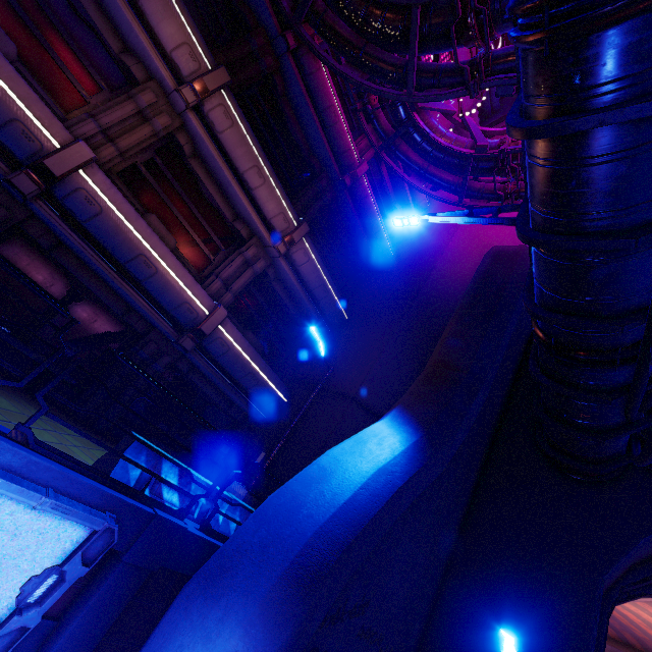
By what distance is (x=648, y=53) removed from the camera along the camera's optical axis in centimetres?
297

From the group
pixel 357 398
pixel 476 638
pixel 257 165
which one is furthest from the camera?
pixel 357 398

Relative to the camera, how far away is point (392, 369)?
40.5 ft

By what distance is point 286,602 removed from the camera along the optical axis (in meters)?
3.75

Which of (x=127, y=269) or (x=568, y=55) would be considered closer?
(x=568, y=55)

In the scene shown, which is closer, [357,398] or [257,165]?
[257,165]

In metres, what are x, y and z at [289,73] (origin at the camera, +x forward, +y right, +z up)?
(11.70, -1.30, 9.05)

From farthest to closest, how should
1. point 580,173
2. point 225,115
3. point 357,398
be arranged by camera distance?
point 357,398 → point 225,115 → point 580,173

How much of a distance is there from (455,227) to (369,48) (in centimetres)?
897

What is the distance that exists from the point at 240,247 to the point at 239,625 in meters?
10.3

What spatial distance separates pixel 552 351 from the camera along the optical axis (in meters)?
6.10

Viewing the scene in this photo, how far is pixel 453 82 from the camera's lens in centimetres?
934

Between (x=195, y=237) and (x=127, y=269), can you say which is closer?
(x=127, y=269)

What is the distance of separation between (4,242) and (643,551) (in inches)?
671

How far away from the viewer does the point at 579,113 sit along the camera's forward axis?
343 cm

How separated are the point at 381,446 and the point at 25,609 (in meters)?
4.84

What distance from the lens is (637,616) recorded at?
18984 millimetres

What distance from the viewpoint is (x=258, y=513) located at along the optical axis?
15.3 ft

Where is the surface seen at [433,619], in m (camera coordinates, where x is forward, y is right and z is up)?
(7.92, 2.61, -7.14)

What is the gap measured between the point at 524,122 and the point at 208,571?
22.0 feet

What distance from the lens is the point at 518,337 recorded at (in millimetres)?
10914

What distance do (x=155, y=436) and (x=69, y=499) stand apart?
7.91 m

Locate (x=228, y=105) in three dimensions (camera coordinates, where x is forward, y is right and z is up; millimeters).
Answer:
(9648, -2879, 6528)
